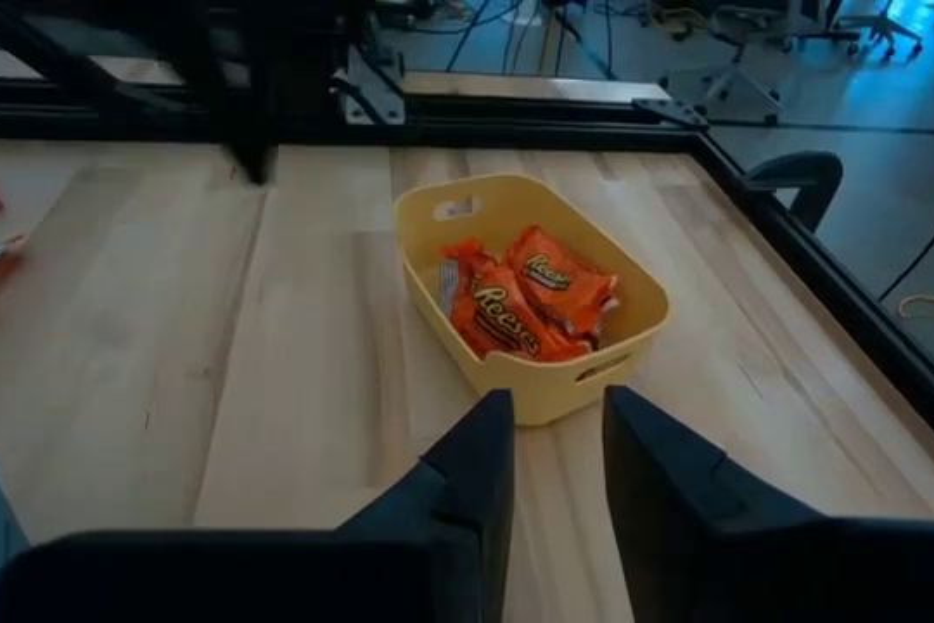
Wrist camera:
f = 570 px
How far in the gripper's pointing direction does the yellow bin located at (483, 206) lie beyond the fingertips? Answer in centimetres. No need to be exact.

26

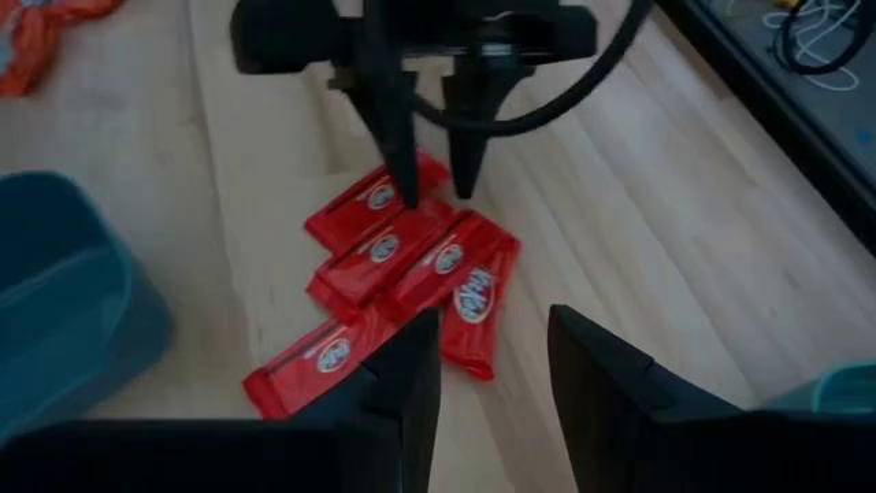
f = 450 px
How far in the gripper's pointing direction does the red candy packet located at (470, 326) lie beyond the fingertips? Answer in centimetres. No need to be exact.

11

